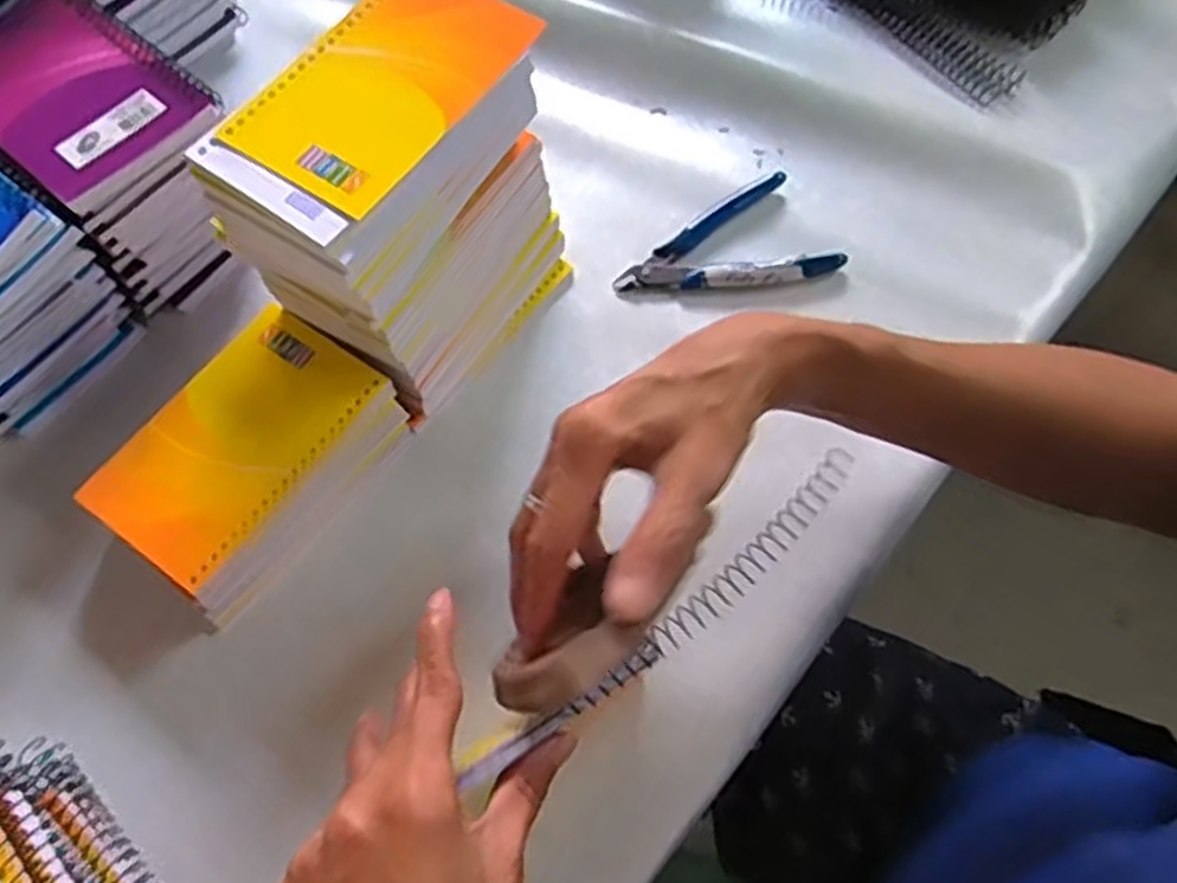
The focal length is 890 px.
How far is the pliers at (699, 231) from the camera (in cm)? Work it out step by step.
Edges: (614, 289), (787, 176)
Actual size parallel to the image plane: about 11.6 cm
Size in pixels = sqrt((787 - 614)^2 + (289 - 176)^2) = 207 px
Depth = focal length * actual size / size in pixels = 890 * 11.6 / 207 = 49.9 cm
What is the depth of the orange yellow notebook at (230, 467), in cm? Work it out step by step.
Edges: (330, 339), (132, 548)
Actual size parallel to the image plane: about 13.5 cm
Size in pixels = sqrt((330 - 132)^2 + (548 - 339)^2) = 288 px
Depth = focal length * actual size / size in pixels = 890 * 13.5 / 288 = 41.7 cm
